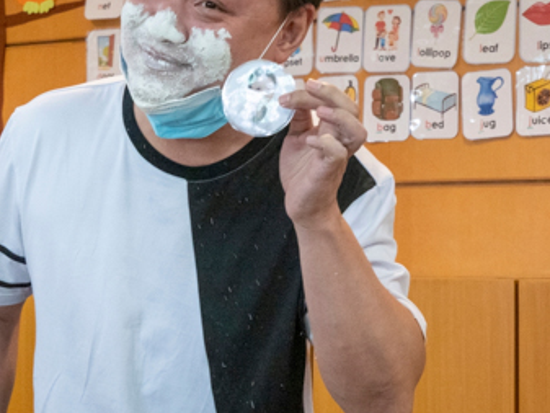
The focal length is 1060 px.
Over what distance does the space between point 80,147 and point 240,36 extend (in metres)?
0.25

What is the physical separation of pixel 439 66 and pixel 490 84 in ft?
0.48

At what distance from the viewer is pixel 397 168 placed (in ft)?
9.79

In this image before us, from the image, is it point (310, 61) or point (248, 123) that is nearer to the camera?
point (248, 123)

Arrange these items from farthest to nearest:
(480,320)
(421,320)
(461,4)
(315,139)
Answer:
1. (461,4)
2. (480,320)
3. (421,320)
4. (315,139)

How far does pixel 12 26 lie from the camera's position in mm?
3449

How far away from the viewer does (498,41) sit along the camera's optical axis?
2.89 metres

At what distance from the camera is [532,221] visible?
286cm

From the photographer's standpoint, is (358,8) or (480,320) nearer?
(480,320)

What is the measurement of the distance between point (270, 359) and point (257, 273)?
11 centimetres

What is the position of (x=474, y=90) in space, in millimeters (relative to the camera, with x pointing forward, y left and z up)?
(2911, -536, 312)

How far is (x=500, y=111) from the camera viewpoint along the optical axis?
2888 mm

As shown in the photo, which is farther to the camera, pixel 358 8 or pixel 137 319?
pixel 358 8

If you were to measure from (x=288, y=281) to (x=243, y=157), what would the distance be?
0.55 ft

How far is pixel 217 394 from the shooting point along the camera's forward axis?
4.15ft

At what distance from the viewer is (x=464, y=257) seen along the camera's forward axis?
9.59ft

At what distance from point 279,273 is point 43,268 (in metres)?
0.30

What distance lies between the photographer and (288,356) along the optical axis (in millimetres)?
1296

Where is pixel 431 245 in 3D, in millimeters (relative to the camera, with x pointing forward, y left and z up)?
(2960, -432, -109)

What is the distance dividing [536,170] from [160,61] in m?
1.75

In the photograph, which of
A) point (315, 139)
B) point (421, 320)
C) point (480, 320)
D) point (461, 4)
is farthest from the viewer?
point (461, 4)

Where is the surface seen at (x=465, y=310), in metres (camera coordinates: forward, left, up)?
(2.39, -0.43, -0.23)

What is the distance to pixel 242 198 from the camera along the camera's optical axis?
1.32m
